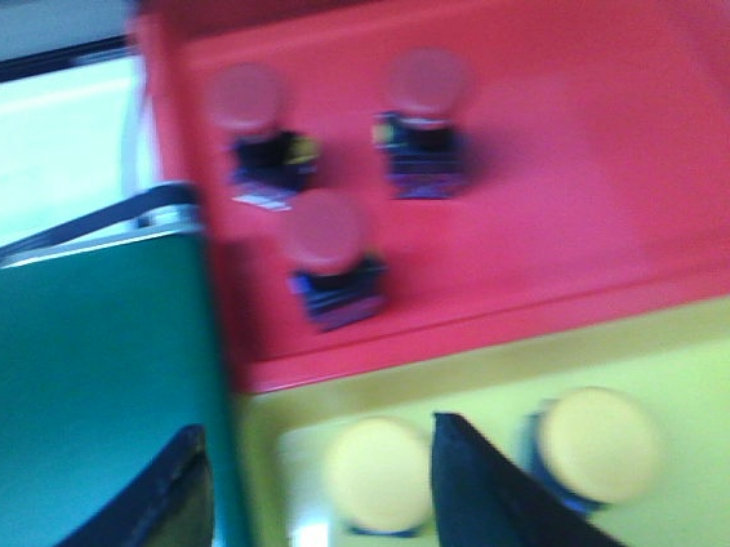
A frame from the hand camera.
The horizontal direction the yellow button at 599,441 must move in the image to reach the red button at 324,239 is left.
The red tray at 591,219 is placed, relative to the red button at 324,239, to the right in this shot.
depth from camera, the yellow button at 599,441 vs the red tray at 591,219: closer
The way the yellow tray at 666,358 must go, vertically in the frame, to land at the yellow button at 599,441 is down.
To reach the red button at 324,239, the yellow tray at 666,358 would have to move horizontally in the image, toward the left.
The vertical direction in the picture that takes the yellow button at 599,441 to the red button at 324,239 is up.
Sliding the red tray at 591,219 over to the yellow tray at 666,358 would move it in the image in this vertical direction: down.
